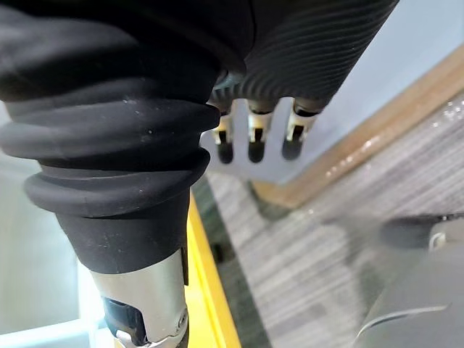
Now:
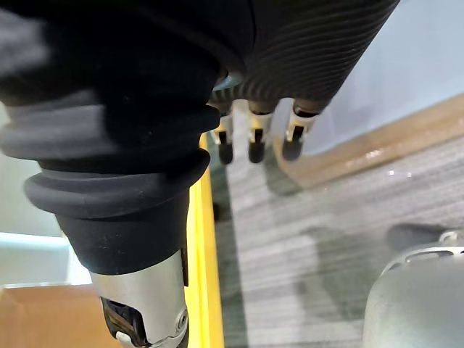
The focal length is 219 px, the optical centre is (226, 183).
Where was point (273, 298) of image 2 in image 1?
[296, 327]
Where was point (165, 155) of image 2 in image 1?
on the gripper
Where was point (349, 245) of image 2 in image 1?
[351, 254]
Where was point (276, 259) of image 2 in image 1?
[288, 286]
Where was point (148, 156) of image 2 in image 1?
on the gripper
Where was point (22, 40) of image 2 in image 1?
on the gripper
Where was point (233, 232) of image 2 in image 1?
[240, 268]
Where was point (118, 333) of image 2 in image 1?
on the gripper
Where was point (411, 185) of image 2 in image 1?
[388, 181]
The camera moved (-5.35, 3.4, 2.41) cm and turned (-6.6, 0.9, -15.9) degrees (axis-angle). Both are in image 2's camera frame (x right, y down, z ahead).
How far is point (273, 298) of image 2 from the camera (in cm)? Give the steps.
Match in image 1: (296, 327)
Lens distortion: small
Corrected for the turn = (296, 327) rotated by (6.6, -0.9, 15.9) degrees = (252, 305)
Shift in x = 252 - 273 = -21 px
Pixels from centre = 252 - 226 = 26 px
Depth = (focal length * move right - pixels from centre * move ahead) / shift = (219 * (-5.35) - 26 * 2.41) / (-21) = (-1171.65 - 62.66) / (-21) = -1234.31 / (-21) = 58.8 cm
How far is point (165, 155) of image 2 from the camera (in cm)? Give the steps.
Match in image 1: it moves with the camera, so can't triangulate
Estimated depth ~ 5.2 cm
